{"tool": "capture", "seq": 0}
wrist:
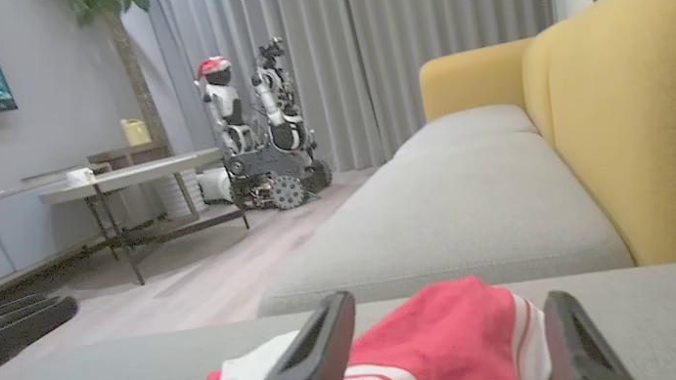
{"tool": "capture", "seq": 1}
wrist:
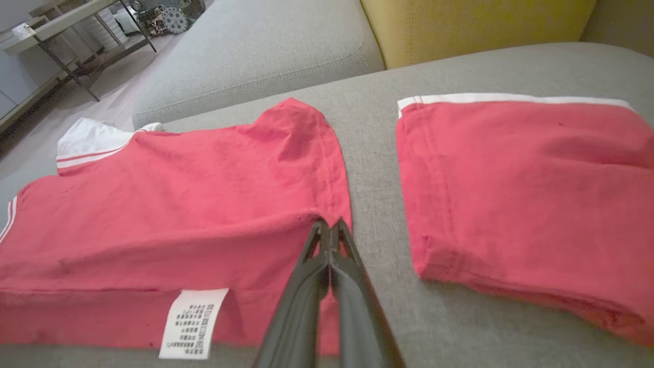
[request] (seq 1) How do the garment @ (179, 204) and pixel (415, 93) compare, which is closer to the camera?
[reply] Should be the garment @ (179, 204).
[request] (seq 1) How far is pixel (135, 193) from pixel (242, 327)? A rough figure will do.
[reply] Looks like 0.2 meters.
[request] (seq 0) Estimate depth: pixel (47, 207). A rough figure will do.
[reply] About 2.6 meters.
